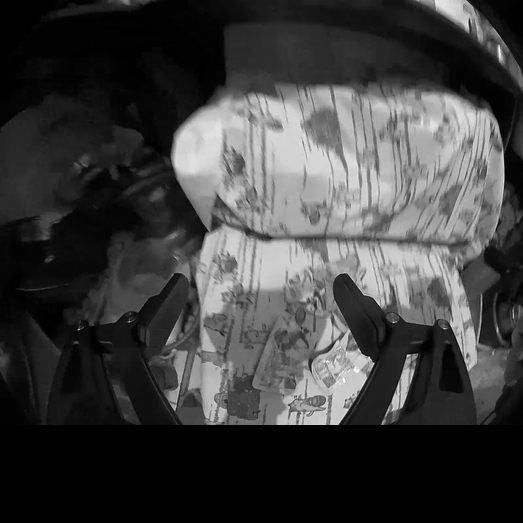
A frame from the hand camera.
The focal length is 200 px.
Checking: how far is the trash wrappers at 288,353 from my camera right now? 23.8 centimeters
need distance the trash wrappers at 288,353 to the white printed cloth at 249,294 11.8 centimeters
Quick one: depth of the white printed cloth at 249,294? 31.8 centimeters
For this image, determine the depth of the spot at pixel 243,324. 28.0 centimeters
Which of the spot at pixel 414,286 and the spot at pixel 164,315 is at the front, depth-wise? the spot at pixel 164,315
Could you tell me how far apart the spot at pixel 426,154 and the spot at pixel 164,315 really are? 36.4 centimeters
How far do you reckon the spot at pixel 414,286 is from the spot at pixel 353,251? 15.4 centimeters
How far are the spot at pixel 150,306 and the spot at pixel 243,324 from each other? 24.0 centimeters
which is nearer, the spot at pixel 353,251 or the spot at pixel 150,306 the spot at pixel 150,306
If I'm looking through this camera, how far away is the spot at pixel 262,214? 32.8 centimeters
